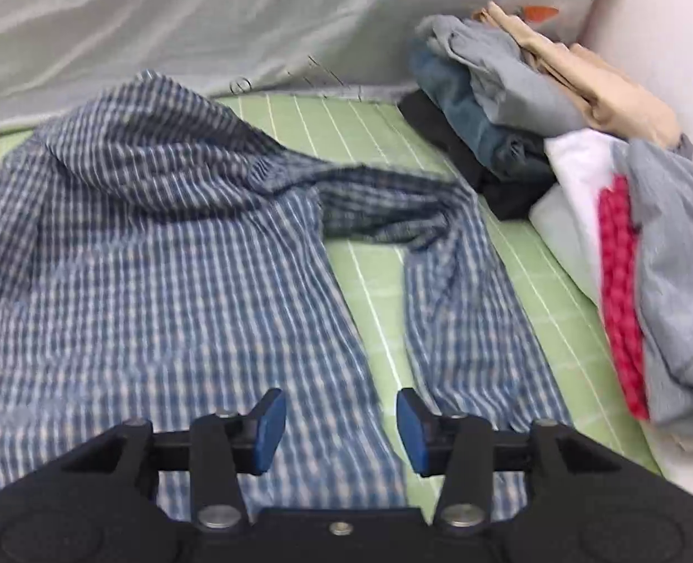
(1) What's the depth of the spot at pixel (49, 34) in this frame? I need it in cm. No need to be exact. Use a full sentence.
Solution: The spot at pixel (49, 34) lies at roughly 38 cm from the camera.
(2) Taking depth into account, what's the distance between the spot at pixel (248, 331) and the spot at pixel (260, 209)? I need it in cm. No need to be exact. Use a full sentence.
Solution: The vector from the spot at pixel (248, 331) to the spot at pixel (260, 209) has a length of 11 cm.
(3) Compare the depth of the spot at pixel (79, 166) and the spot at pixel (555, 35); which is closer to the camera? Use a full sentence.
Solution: Of the spot at pixel (79, 166) and the spot at pixel (555, 35), the camera is closer to the spot at pixel (79, 166).
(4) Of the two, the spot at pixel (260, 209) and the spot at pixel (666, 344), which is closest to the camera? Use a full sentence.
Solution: Of the spot at pixel (260, 209) and the spot at pixel (666, 344), the one in front from the camera's view is the spot at pixel (666, 344).
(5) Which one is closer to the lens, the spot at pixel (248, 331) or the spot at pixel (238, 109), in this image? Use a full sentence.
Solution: Of the two, the spot at pixel (248, 331) and the spot at pixel (238, 109), the one nearest the camera is the spot at pixel (248, 331).
